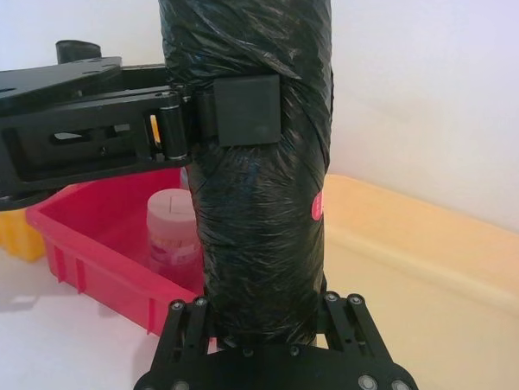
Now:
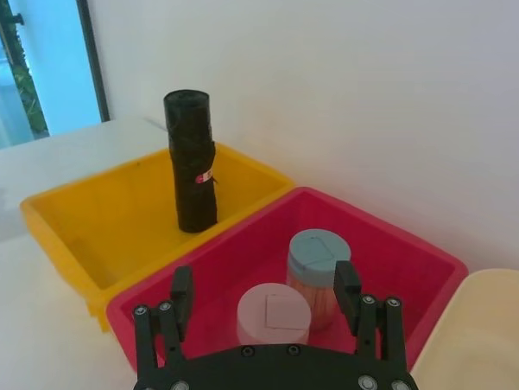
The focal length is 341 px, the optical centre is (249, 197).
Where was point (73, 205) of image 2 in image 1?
out of view
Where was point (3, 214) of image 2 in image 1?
out of view
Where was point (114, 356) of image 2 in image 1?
[38, 271]
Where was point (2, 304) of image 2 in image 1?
out of view
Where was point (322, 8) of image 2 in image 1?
out of view
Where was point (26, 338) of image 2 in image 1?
out of view
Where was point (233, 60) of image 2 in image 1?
[122, 25]
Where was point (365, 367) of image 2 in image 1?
on the gripper
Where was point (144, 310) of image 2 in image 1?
on the gripper
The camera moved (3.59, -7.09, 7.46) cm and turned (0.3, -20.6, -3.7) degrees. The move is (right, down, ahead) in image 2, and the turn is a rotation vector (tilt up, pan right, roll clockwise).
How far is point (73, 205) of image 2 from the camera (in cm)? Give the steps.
Match in image 1: out of view, so can't triangulate
Estimated depth ≈ 38.6 cm
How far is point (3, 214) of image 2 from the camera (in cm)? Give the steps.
Match in image 1: out of view, so can't triangulate
Estimated depth ≈ 43.4 cm
